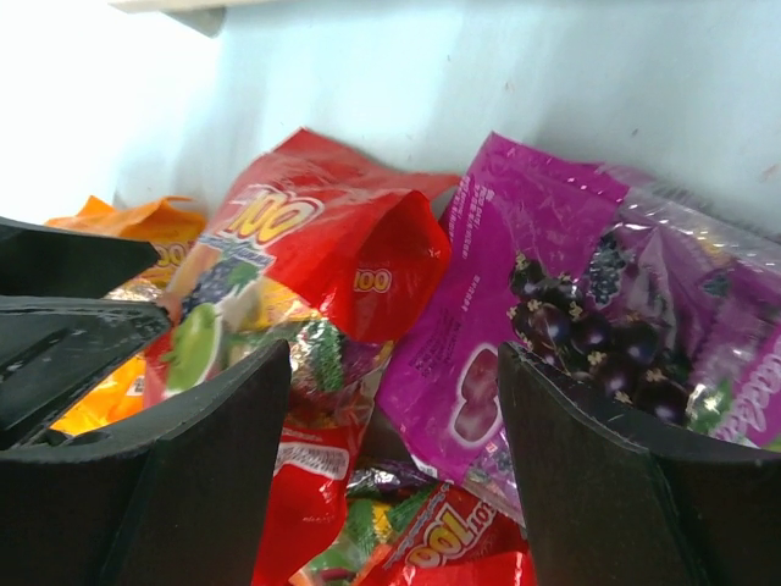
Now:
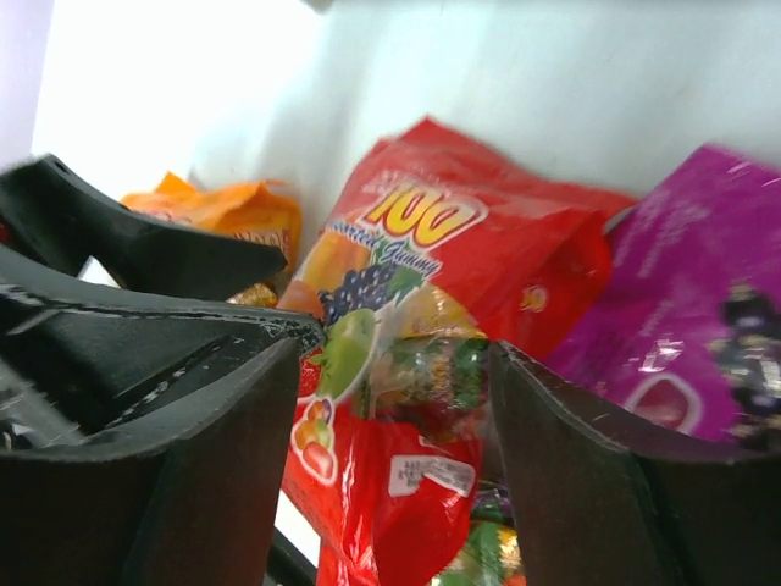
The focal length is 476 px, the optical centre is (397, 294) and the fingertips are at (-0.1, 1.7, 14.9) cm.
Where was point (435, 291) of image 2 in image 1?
[269, 282]
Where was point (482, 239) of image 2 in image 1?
[312, 231]
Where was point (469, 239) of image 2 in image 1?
[301, 233]
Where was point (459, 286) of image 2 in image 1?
[289, 275]
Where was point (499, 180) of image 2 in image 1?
[356, 178]
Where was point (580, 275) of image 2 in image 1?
[426, 258]
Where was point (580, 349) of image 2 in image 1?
[430, 329]
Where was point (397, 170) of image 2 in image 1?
[259, 181]
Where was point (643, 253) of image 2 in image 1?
[463, 234]
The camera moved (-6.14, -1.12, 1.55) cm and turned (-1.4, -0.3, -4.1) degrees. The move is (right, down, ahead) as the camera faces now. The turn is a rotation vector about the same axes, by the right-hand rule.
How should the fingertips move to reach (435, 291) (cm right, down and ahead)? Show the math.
Same point in image 1: (269, 282)
Lens distortion: small
With the camera's turn undone = (269, 282) rotated by (1.4, 0.3, 4.1) degrees = (273, 261)
Disparity in x = 273 - 435 = -162 px
Pixels from centre = 273 - 397 = -124 px
Depth = (focal length * move right - pixels from centre * move ahead) / disparity = (476 * (-6.14) - (-124) * 1.55) / (-162) = (-2922.64 - (-192.2)) / (-162) = -2730.44 / (-162) = 16.9 cm
Right of the camera = (x - centre x) * depth / focal length = (435 - 397) * 16.9 / 476 = 1.3 cm
Down from the camera = (y - centre y) * depth / focal length = (291 - 294) * 16.9 / 476 = -0.1 cm
Offset = (right, down, depth) - fingertips = (1.3, -0.1, 16.9) - (-0.1, 1.7, 14.9) = (1.4, -1.8, 2.0) cm
Between the fingers? no
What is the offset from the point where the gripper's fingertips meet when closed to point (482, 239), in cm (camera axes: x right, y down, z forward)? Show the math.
Same point in image 1: (312, 231)
Lens distortion: small
With the camera's turn undone = (312, 231) rotated by (1.4, 0.3, 4.1) degrees = (319, 213)
Disparity in x = 319 - 482 = -163 px
Pixels from centre = 319 - 397 = -78 px
Depth = (focal length * move right - pixels from centre * move ahead) / disparity = (476 * (-6.14) - (-78) * 1.55) / (-163) = (-2922.64 - (-120.9)) / (-163) = -2801.74 / (-163) = 17.2 cm
Right of the camera = (x - centre x) * depth / focal length = (482 - 397) * 17.2 / 476 = 3.1 cm
Down from the camera = (y - centre y) * depth / focal length = (239 - 294) * 17.2 / 476 = -2.0 cm
Offset = (right, down, depth) - fingertips = (3.1, -2.0, 17.2) - (-0.1, 1.7, 14.9) = (3.2, -3.7, 2.3) cm
Between the fingers? no
